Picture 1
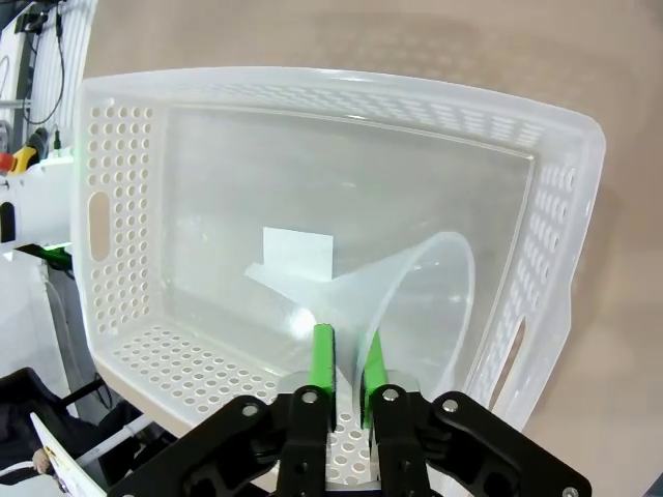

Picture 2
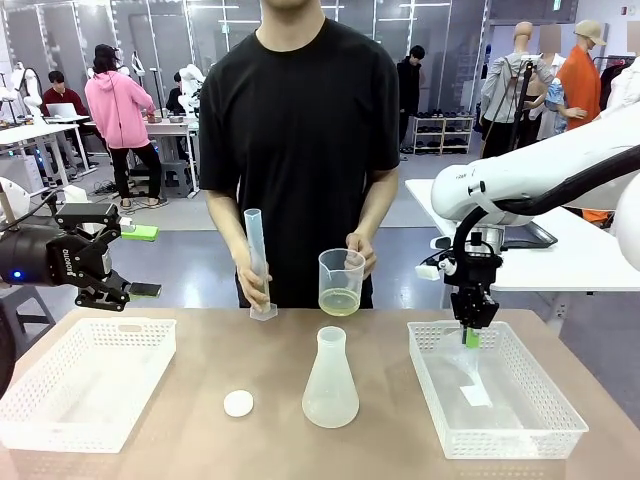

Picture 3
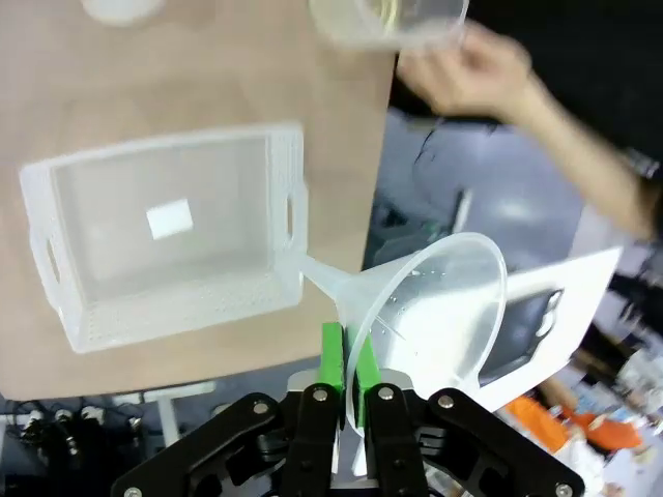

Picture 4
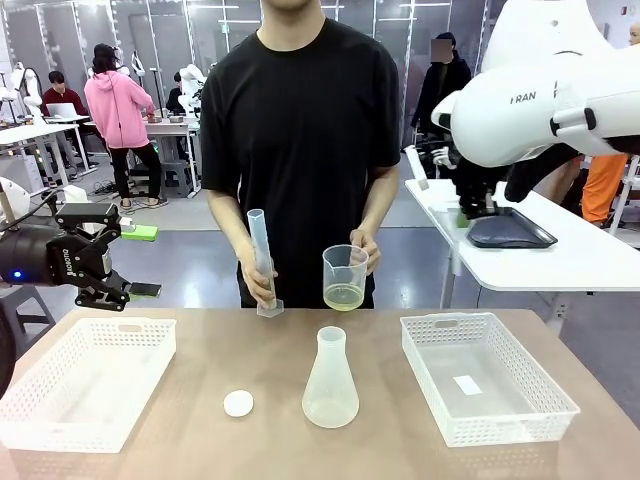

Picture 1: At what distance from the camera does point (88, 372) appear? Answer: 210.7 centimetres
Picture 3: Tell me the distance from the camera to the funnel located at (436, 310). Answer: 18.7 centimetres
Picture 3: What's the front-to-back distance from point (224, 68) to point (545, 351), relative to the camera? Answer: 78.8 centimetres
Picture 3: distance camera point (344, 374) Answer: 12.0 centimetres
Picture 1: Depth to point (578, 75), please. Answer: 14.9 centimetres
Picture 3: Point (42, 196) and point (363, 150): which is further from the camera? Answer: point (363, 150)
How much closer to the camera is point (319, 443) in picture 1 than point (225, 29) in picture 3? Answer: 26.6 centimetres
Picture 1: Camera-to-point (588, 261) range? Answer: 17.0 centimetres
